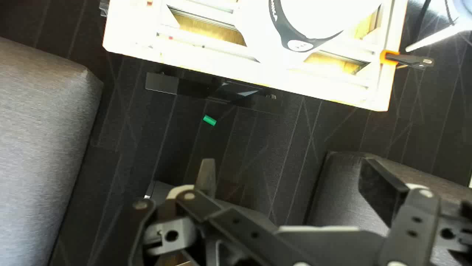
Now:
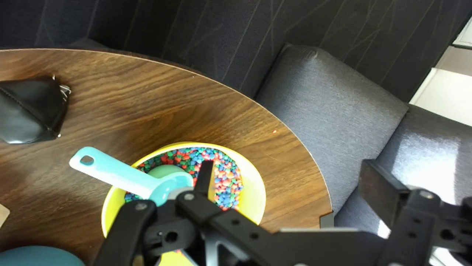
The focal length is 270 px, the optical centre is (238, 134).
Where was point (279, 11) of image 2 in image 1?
[316, 125]
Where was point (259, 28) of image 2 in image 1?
[301, 142]
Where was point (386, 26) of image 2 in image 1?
[418, 119]
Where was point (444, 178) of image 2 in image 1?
out of view
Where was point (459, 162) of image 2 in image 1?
out of view
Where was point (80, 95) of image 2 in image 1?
out of view
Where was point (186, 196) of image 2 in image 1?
on the gripper
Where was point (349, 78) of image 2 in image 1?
[406, 176]
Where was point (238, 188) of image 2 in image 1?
out of view
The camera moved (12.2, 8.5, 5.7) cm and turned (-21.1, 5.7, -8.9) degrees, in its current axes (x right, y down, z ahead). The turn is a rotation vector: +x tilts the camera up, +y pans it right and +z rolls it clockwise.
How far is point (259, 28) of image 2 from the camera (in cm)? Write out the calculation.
Same point in image 1: (301, 142)
Lens distortion: small
Without the rotation = (301, 142) rotated by (21.1, -5.7, 8.9) degrees = (281, 48)
Shift in x = 281 - 259 = 22 px
Pixels from centre = 281 - 238 = 43 px
Depth = (focal length * move right - pixels from centre * move ahead) / shift = (270 * 12.2 - 43 * 5.7) / 22 = (3294 - 245.1) / 22 = 3048.9 / 22 = 138.6 cm
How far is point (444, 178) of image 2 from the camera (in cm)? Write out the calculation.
Same point in image 1: out of view, so can't triangulate
Depth ~ 117.0 cm
